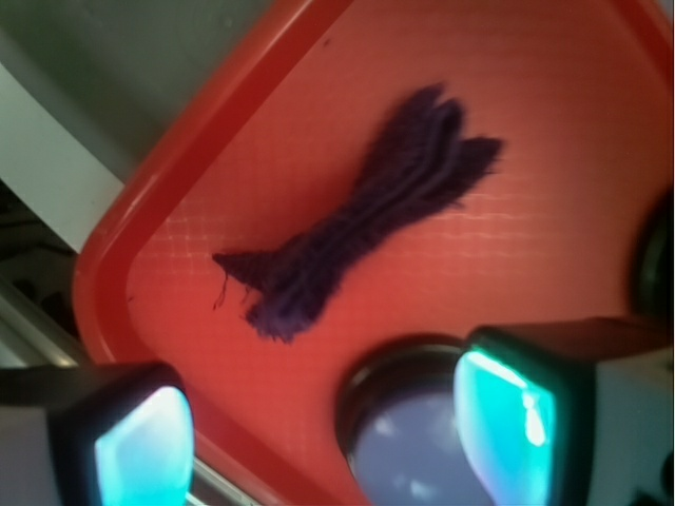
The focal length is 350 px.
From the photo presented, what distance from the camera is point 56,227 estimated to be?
161 millimetres

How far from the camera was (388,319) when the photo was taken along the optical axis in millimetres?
155

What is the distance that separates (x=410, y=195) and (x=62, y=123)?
0.521ft

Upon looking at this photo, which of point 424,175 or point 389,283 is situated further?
point 389,283

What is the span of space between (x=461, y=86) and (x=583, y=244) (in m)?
0.085

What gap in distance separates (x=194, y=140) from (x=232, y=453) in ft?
0.478

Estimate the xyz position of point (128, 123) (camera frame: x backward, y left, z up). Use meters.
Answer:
(-0.150, 0.086, 0.060)

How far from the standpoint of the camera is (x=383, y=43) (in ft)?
0.435

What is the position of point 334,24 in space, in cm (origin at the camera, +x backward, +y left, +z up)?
(-13.2, -0.6, 9.1)

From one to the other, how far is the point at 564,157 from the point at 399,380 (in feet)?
0.374

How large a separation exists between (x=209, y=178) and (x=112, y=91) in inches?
2.42

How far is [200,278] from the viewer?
15.7 cm

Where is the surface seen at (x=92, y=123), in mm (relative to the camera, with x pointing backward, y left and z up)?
(-151, 104, 61)

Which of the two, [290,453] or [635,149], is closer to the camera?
[635,149]

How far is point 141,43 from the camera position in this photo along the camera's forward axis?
0.145 meters

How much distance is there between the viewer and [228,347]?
16.4 centimetres

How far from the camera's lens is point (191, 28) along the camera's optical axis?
0.142 meters

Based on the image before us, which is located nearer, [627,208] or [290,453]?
[627,208]

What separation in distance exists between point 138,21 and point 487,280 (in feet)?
0.627

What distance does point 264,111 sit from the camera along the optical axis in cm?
14.0

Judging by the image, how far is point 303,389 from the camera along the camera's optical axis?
0.165m
